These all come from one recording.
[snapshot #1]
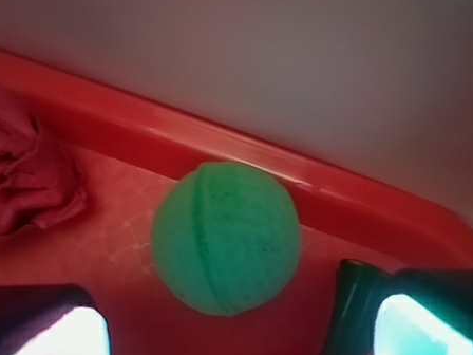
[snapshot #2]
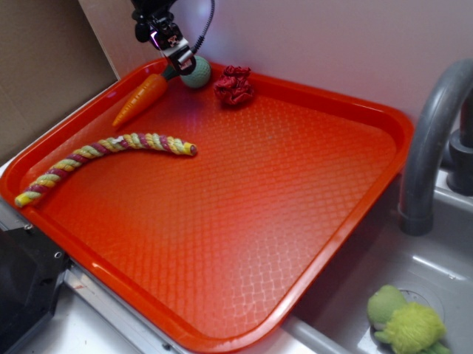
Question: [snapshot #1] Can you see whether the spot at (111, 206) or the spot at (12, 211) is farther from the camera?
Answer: the spot at (111, 206)

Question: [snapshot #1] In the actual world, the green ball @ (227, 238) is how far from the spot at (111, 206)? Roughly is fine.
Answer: 55mm

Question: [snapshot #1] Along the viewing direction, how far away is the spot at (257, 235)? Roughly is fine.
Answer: 85mm

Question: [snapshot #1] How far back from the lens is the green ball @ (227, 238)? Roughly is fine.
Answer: 83mm

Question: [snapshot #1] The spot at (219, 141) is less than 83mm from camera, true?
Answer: nope

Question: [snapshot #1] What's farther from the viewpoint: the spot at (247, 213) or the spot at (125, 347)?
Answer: the spot at (125, 347)

